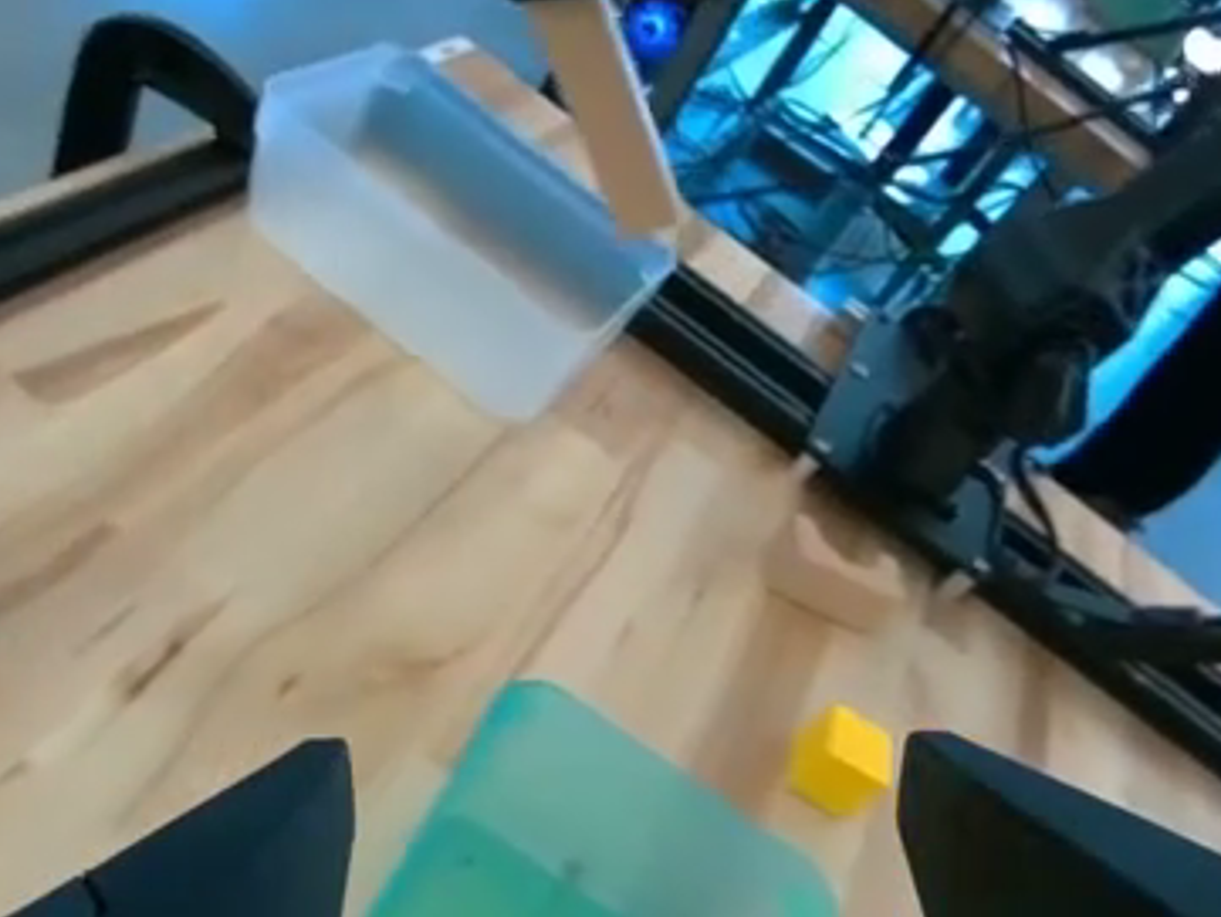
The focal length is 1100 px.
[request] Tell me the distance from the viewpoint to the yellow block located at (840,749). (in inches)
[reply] approx. 17.4 inches
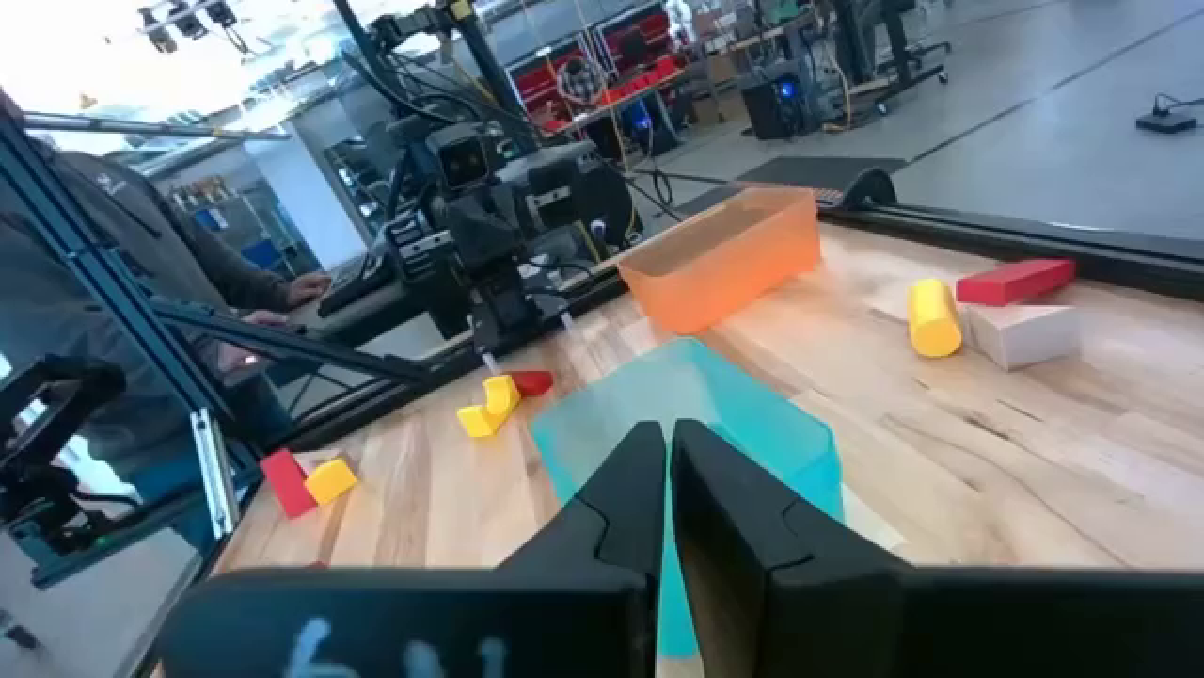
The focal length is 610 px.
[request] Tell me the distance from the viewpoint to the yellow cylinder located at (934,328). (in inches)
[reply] approx. 15.4 inches
